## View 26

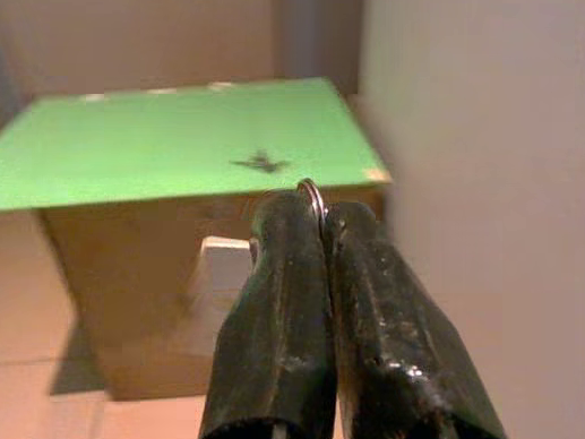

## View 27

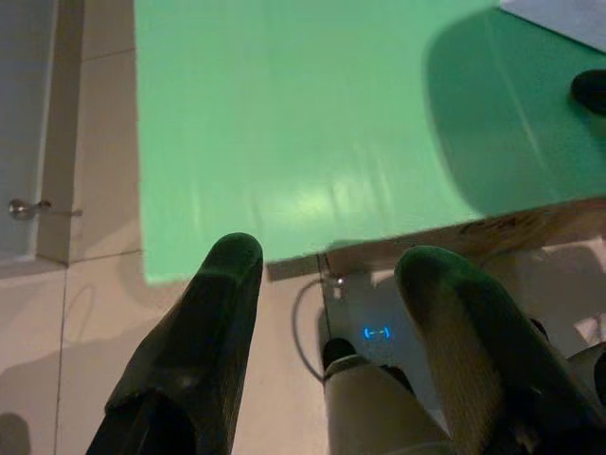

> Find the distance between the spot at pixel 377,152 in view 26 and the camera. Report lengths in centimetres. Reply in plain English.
Its depth is about 68.2 cm.
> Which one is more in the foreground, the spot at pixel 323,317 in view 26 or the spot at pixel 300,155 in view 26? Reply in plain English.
The spot at pixel 323,317 in view 26 is nearer the lens.
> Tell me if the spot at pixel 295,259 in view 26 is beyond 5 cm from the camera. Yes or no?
Yes
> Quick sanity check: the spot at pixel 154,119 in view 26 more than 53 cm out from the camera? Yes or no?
Yes
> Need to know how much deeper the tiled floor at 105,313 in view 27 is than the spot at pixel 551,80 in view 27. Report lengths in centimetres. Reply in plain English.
50.6 cm.
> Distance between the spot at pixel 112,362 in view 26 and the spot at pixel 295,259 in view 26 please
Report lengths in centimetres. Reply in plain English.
Around 82.9 cm.
